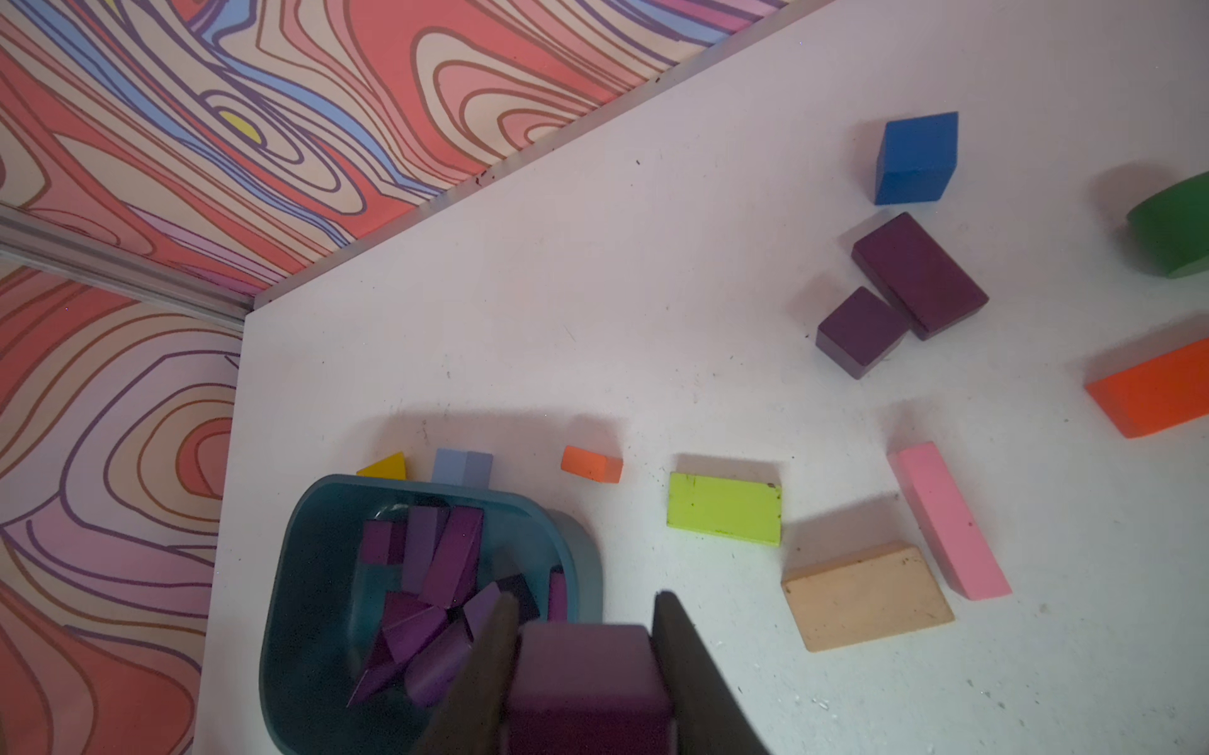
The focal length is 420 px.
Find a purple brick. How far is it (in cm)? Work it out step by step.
Pixel: (589, 674)
Endpoints: (509, 687), (666, 687)
Size in pixels = 666 − 509 = 157 px
Real size ≈ 2.7 cm
Distance from the camera = focal length × real size ÷ size in pixels = 420 × 2.7 ÷ 157 = 7.2 cm
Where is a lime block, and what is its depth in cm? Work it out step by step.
Pixel: (725, 508)
Endpoints: (668, 502), (781, 516)
Size in pixels = √((781 − 668)² + (516 − 502)²) = 114 px
Real size ≈ 6.0 cm
Distance from the camera = focal length × real size ÷ size in pixels = 420 × 6.0 ÷ 114 = 22.1 cm
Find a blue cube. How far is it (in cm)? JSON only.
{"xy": [917, 156], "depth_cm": 22.1}
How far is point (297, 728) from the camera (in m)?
0.283
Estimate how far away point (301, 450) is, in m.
0.440
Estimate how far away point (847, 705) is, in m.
0.208
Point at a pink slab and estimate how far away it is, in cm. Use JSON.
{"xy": [948, 523], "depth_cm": 18.5}
